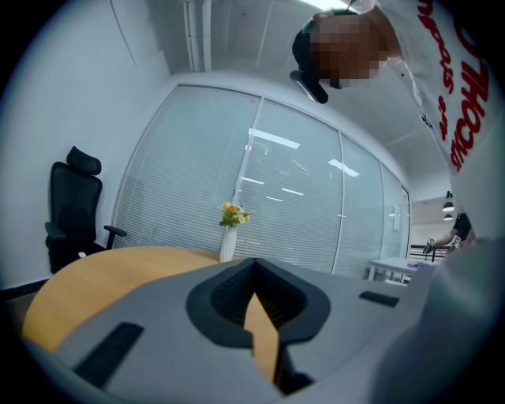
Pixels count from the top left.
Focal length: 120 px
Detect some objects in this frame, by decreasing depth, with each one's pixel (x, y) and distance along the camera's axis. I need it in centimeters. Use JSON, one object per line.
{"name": "white vase", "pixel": [230, 237], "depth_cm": 59.6}
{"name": "yellow flower bouquet", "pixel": [233, 215], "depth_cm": 58.9}

